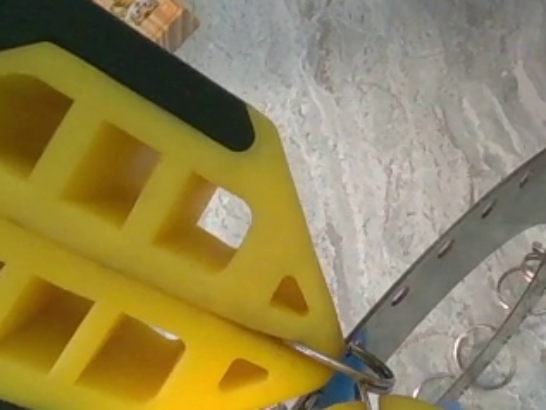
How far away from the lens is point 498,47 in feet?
0.859

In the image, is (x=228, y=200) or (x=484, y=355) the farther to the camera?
(x=228, y=200)

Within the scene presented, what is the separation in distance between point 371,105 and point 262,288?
0.201m

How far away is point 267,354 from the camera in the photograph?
92 mm

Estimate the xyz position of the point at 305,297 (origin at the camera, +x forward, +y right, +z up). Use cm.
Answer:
(9.1, 0.5, -1.2)

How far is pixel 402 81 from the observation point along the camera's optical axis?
10.85 inches

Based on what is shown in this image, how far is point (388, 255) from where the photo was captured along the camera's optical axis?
25.9 cm

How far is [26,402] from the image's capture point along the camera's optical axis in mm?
84

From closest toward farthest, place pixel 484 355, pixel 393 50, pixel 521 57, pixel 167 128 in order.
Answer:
1. pixel 167 128
2. pixel 484 355
3. pixel 521 57
4. pixel 393 50

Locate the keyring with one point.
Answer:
[539, 217]

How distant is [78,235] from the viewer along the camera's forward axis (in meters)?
0.081

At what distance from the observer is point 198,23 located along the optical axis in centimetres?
32.7

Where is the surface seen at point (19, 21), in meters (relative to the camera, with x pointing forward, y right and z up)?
(0.074, -0.026, 0.019)

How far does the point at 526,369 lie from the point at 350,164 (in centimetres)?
10.5

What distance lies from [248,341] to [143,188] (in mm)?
24

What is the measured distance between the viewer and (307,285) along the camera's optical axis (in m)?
0.091

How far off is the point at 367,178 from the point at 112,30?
202mm

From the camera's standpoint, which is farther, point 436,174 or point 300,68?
point 300,68
